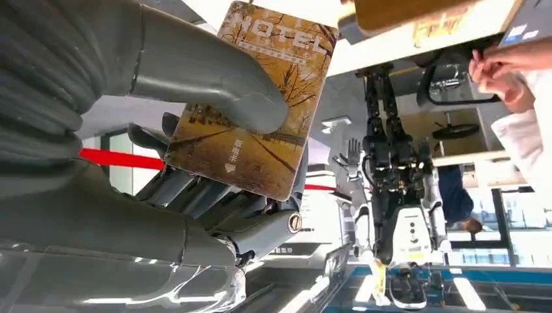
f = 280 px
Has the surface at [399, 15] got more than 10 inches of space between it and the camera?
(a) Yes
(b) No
(b)
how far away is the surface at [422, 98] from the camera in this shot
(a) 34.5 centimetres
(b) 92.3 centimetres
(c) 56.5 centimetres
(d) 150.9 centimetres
(b)
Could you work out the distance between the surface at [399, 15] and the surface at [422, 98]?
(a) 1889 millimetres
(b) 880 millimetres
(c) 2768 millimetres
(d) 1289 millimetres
(b)
